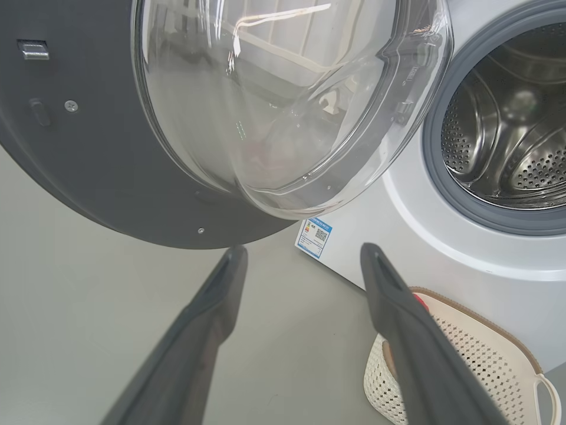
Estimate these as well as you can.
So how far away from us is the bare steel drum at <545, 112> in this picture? 0.644 metres
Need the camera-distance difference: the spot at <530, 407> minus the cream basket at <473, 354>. -0.126 metres
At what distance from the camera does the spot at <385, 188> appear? 0.553 metres
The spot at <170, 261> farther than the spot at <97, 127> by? 0.469 metres
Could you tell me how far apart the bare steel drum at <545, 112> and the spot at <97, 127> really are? 0.903 metres
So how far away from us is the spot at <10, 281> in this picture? 0.565 metres
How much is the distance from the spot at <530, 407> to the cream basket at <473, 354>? 0.134 metres
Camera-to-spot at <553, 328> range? 0.473 metres
